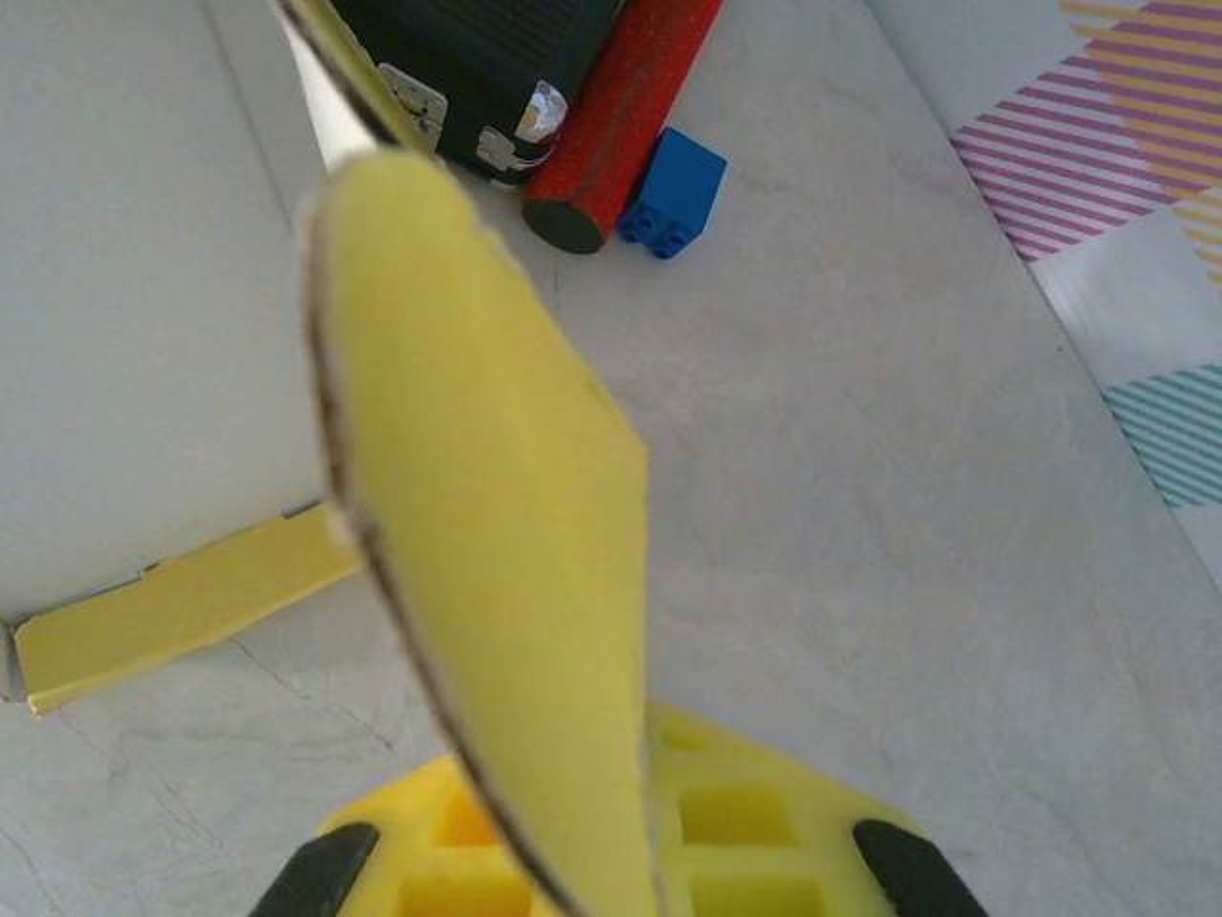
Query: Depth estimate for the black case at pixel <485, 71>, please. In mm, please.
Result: Its depth is about 258 millimetres.
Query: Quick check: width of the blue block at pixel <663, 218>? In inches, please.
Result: About 1.2 inches, judging by the image.
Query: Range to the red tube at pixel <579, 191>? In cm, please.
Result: Its depth is about 29.5 centimetres.
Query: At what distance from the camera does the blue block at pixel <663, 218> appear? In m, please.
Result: Roughly 0.319 metres from the viewpoint.
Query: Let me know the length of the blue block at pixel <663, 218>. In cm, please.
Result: Around 4.9 centimetres long.
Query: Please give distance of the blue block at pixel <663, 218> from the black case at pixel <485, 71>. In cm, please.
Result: The distance is about 9.5 centimetres.
